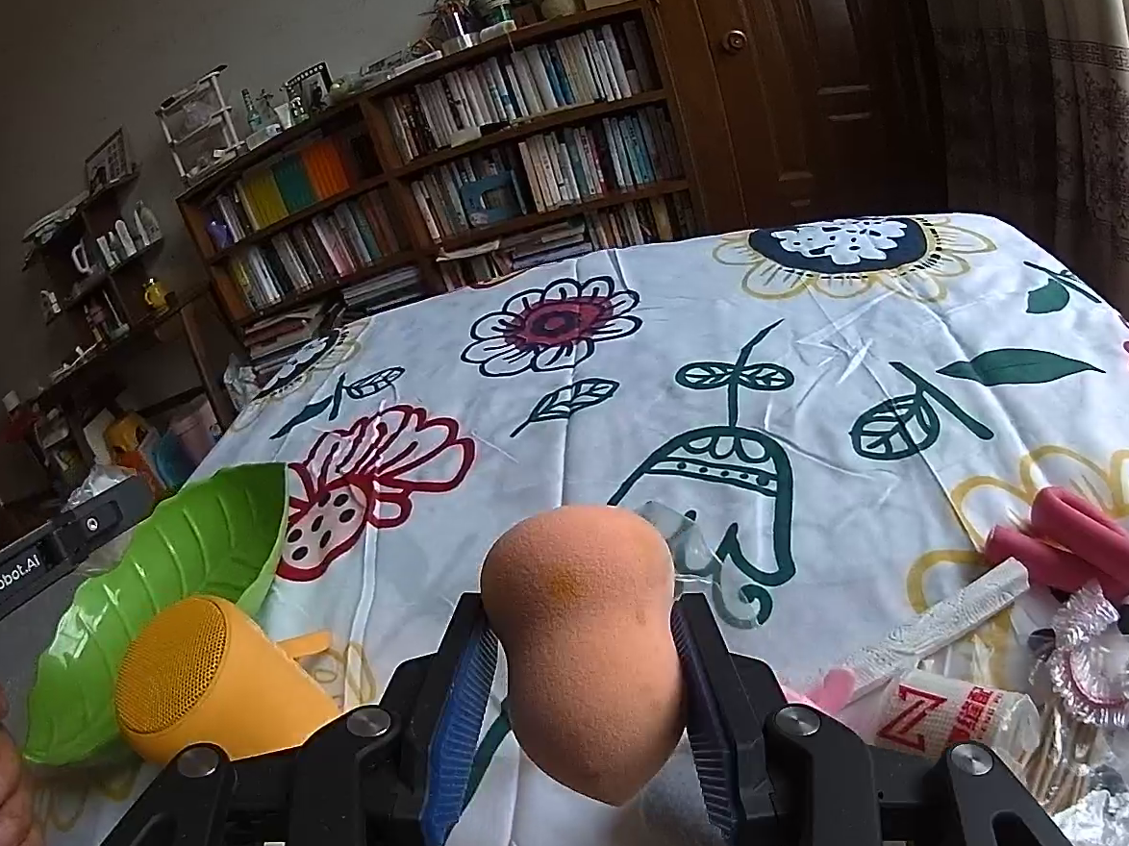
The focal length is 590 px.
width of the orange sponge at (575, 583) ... 3.0cm
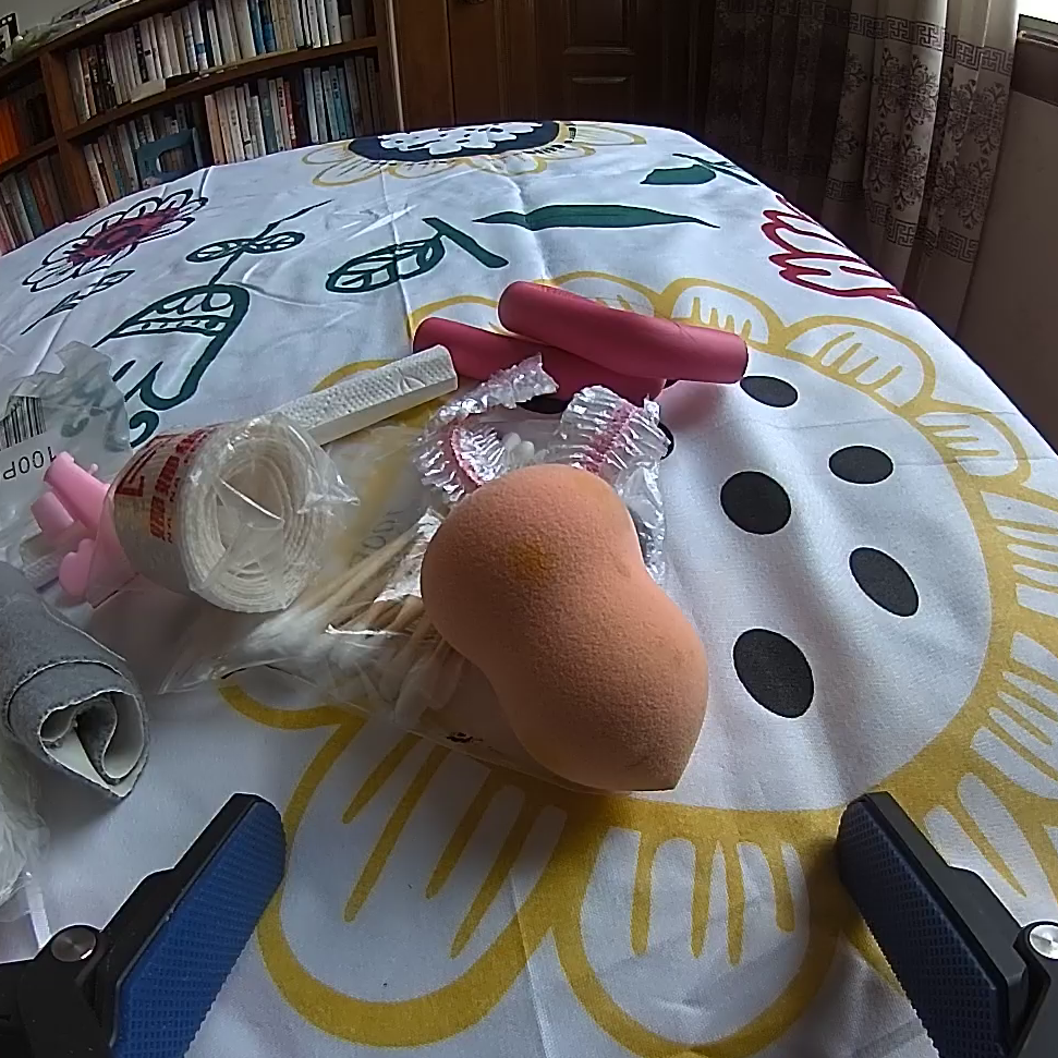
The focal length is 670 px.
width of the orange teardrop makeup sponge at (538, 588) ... 3.0cm
